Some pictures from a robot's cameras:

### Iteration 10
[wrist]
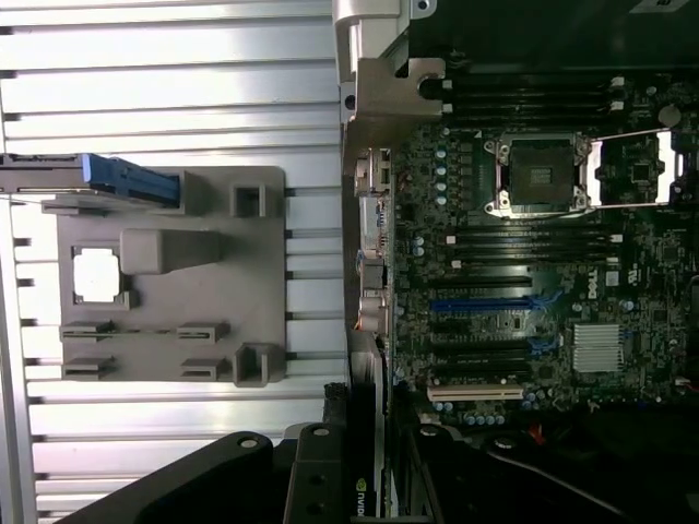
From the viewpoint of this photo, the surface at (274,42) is 0.400 m away.
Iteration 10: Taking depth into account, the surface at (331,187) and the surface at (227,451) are 0.336 m apart.

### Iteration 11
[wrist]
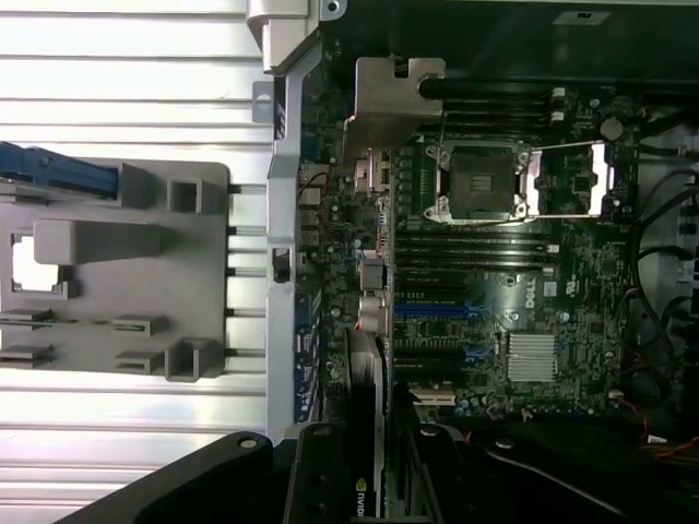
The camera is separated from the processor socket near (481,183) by 0.387 m.
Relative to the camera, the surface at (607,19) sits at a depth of 0.271 m.
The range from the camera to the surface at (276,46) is 0.240 m.
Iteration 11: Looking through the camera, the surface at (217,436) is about 0.426 m away.

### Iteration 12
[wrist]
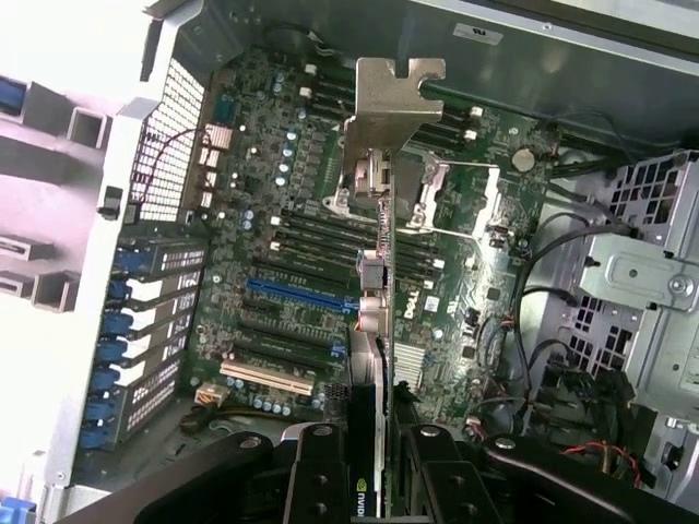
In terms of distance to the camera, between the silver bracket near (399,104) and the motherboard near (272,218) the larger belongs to the motherboard.
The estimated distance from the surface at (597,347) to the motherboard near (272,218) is 0.298 m.
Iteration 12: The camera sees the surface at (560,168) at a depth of 0.394 m.
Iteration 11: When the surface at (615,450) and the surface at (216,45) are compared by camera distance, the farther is the surface at (216,45).
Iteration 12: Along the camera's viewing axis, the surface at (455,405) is 0.403 m out.
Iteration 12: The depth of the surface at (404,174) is 0.386 m.
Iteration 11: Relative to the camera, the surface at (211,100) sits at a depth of 0.405 m.
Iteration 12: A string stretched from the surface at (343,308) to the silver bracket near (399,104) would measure 0.278 m.
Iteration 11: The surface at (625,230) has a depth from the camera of 0.391 m.
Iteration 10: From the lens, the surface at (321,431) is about 0.109 m away.
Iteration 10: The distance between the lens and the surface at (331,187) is 0.410 m.
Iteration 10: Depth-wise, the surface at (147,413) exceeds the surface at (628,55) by 0.078 m.
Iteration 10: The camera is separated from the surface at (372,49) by 0.240 m.
